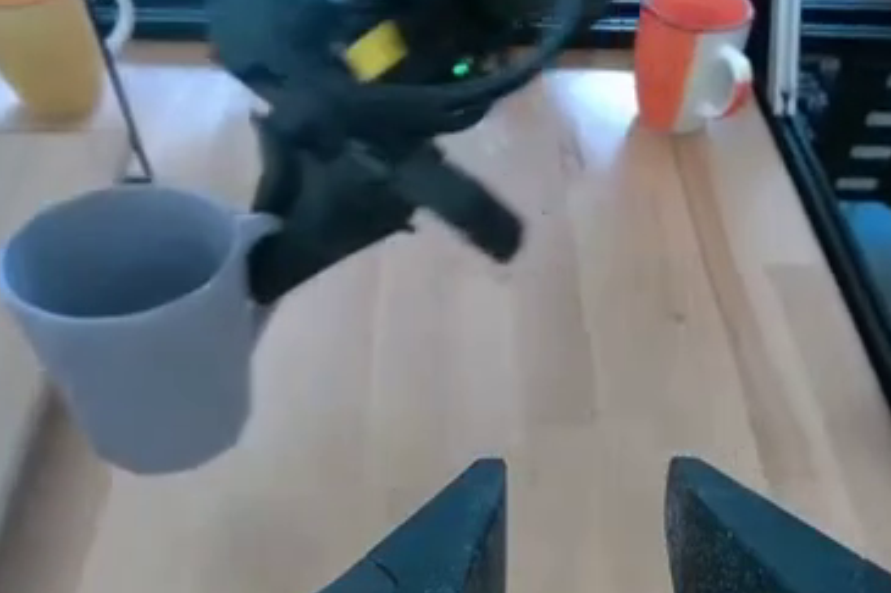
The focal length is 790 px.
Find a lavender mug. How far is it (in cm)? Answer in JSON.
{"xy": [142, 318], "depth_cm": 27.7}
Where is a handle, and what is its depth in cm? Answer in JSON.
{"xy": [733, 62], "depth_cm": 60.2}
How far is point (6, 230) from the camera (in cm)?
50.0
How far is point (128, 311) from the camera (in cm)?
34.3
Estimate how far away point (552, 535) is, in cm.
43.6
